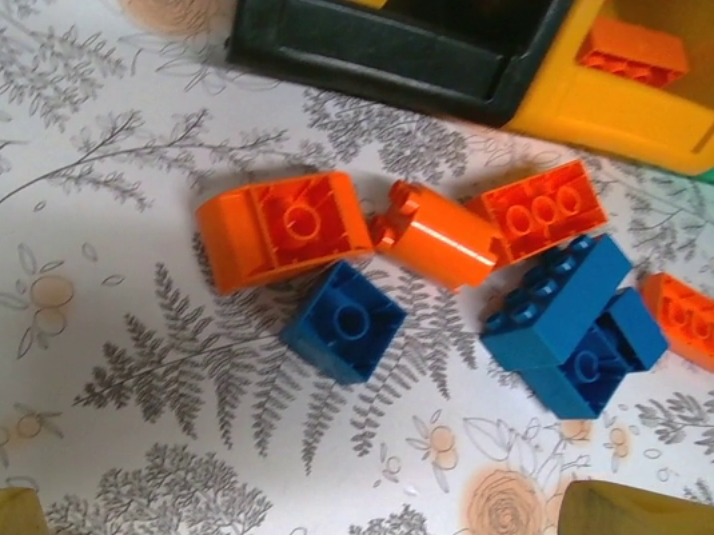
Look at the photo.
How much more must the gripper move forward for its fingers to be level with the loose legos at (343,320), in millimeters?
I'd say 97 mm.
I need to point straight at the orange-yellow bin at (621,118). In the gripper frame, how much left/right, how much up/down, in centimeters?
Go 14.1 cm right and 5.3 cm up.
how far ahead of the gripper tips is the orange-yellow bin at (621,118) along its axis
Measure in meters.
The orange-yellow bin at (621,118): 0.171 m.
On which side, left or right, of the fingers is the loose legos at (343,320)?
Should be right.
